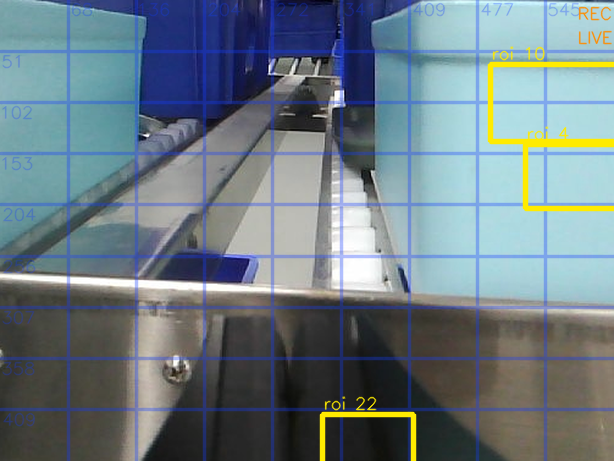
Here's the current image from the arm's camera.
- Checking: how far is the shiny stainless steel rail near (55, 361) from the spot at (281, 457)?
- 0.157 meters
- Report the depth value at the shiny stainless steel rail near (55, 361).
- 0.210 meters
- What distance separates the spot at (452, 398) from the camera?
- 0.213 meters
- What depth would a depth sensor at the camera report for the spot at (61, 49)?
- 0.323 meters
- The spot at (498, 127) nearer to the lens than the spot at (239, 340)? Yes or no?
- no
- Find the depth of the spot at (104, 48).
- 0.388 meters
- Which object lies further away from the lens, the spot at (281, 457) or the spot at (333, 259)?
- the spot at (333, 259)
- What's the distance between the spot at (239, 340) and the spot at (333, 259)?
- 0.210 meters
